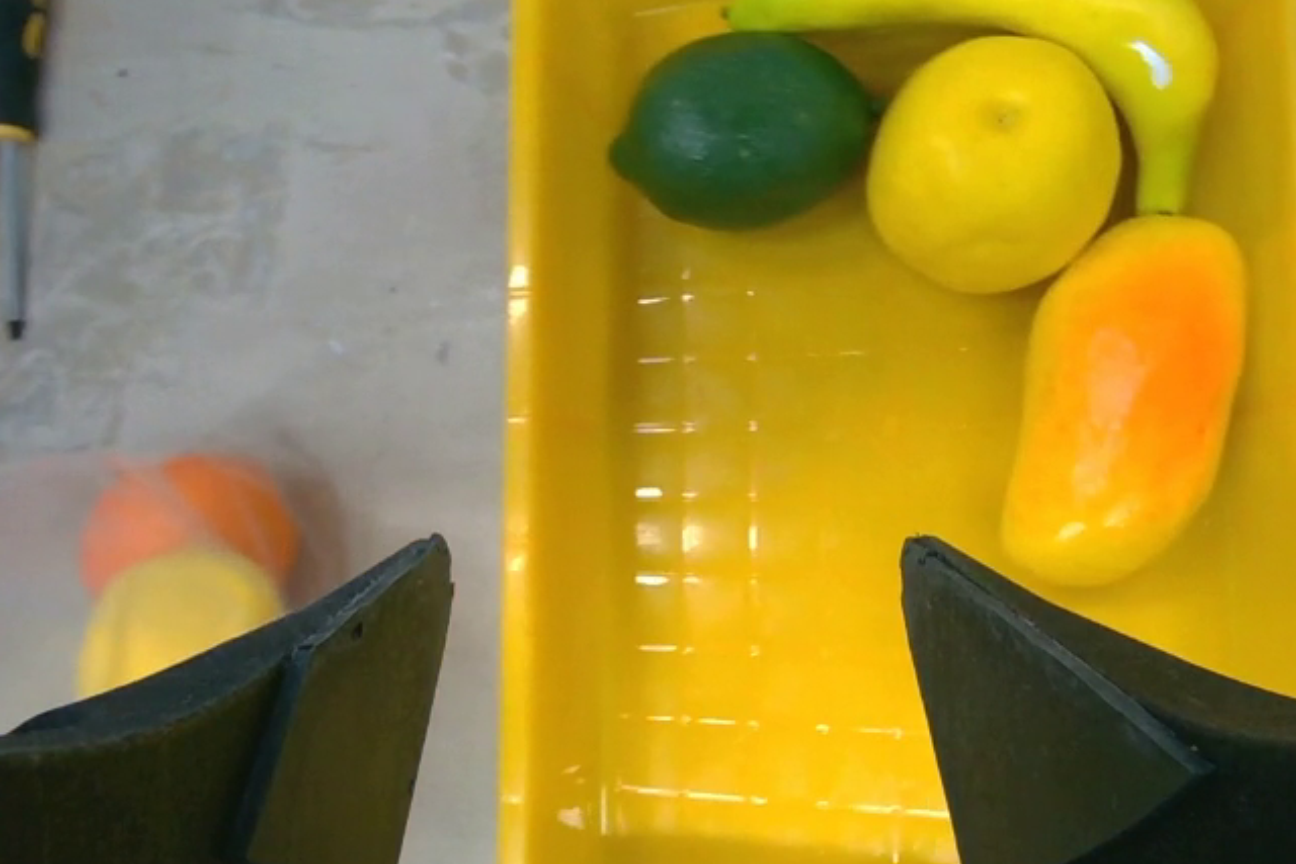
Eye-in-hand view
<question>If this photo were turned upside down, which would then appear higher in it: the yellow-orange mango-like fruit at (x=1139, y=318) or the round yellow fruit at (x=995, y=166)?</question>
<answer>The yellow-orange mango-like fruit</answer>
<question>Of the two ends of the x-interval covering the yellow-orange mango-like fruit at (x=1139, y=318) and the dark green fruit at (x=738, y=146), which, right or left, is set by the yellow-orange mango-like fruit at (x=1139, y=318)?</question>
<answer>Right</answer>
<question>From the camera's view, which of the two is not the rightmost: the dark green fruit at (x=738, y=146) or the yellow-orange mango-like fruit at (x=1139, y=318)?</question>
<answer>The dark green fruit</answer>
